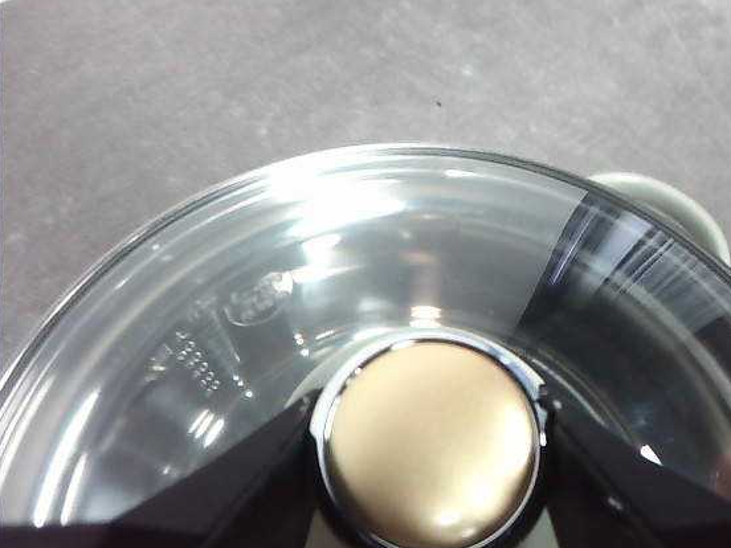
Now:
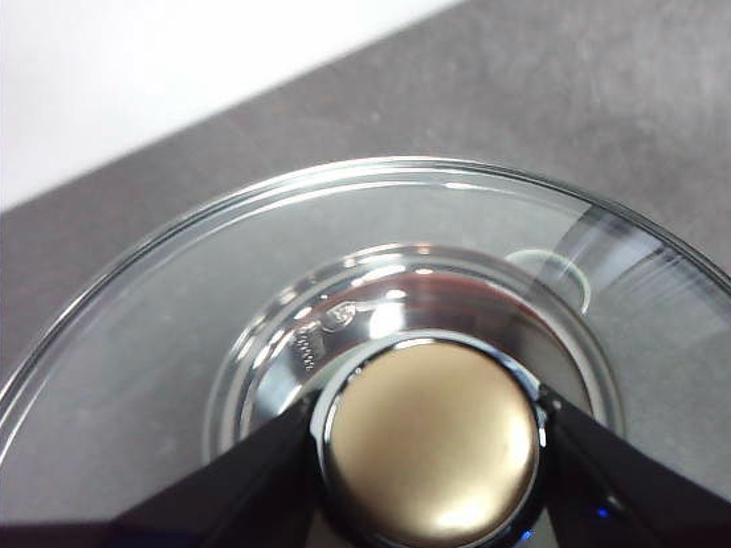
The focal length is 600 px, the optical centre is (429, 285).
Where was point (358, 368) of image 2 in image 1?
moved
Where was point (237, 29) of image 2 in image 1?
out of view
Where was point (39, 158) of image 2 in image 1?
out of view
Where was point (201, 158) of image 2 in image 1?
[61, 35]
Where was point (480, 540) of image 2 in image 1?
moved
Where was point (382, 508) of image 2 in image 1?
moved
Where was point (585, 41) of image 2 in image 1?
out of view
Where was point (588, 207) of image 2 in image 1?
moved
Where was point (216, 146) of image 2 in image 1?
[84, 17]
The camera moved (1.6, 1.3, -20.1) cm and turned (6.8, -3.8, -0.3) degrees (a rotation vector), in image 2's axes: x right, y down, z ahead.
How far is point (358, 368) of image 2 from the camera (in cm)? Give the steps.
Same point in image 1: it moved, so can't triangulate
Depth ≈ 11.6 cm
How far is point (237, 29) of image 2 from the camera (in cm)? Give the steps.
Same point in image 1: out of view, so can't triangulate
Depth ≈ 68.4 cm
